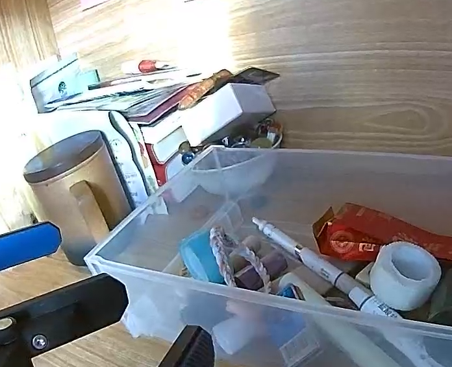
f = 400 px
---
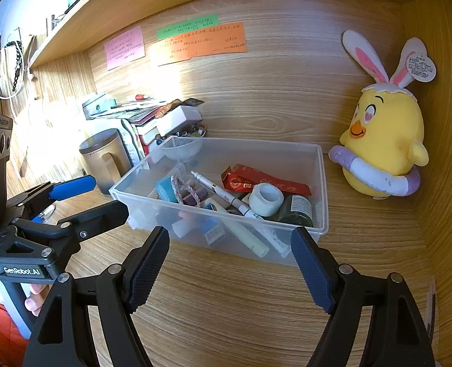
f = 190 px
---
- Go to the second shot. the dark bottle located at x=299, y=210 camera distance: 19.2 centimeters
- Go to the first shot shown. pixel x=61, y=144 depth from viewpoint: 39.8 centimeters
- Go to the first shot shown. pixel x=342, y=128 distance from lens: 40.5 centimeters
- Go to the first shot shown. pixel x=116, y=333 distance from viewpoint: 29.8 centimeters
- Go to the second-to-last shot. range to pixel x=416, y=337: 14.1 centimeters
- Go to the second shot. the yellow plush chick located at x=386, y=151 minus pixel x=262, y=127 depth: -20.6 centimeters
